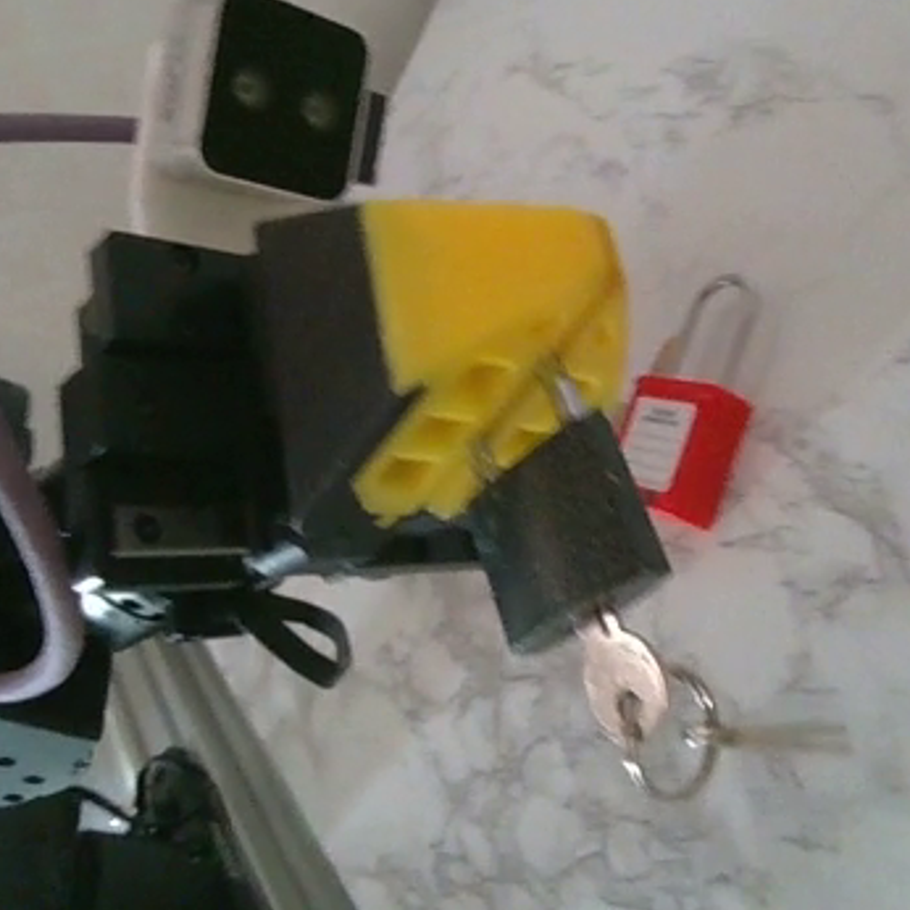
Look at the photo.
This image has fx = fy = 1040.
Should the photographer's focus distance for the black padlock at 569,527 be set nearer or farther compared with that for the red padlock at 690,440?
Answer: nearer
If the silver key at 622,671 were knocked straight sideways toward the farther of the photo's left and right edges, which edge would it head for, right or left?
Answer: left
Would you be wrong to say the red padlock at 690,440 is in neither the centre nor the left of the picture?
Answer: no
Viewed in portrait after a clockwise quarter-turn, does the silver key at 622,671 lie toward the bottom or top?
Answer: bottom
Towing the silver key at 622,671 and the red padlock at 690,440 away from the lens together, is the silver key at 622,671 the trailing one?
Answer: yes
